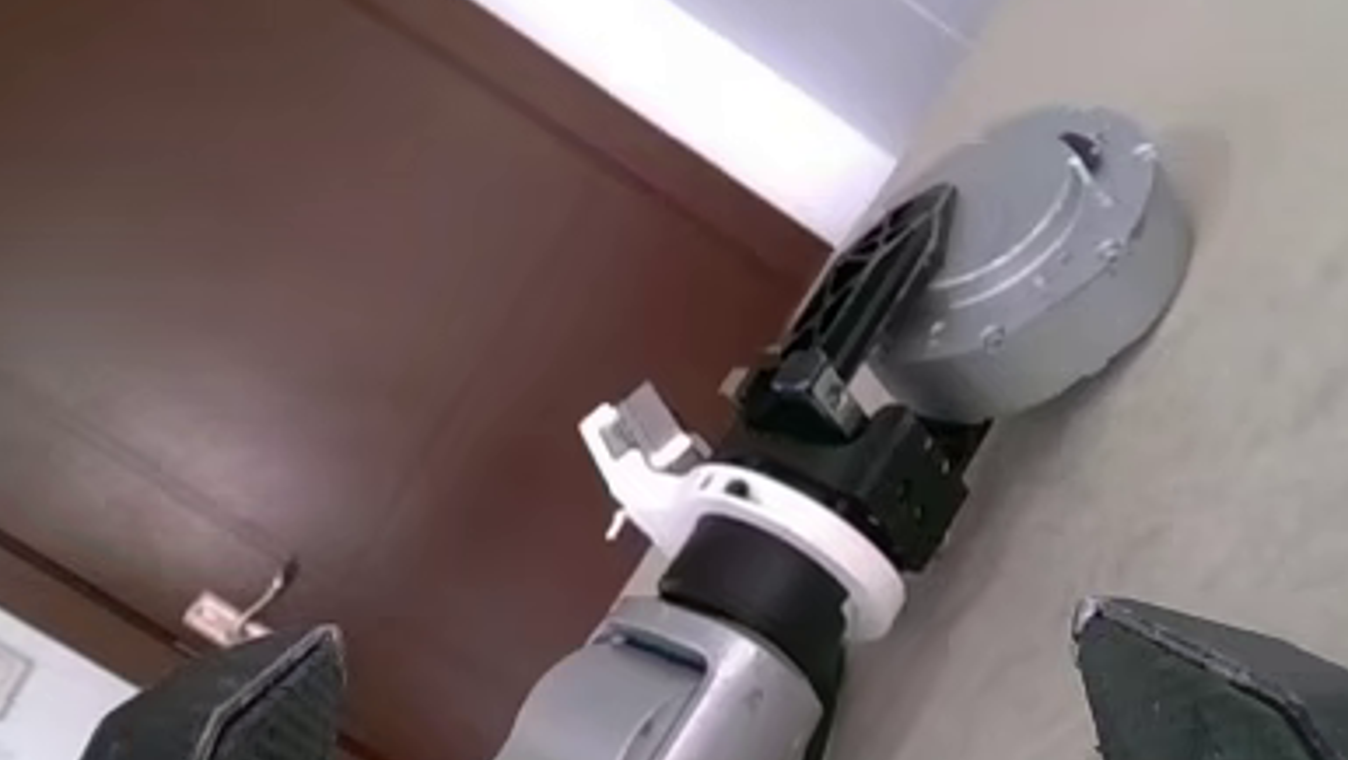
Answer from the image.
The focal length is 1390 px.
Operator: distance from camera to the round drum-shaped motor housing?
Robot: It's about 32.2 cm away.
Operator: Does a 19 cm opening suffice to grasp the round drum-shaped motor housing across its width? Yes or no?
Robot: yes
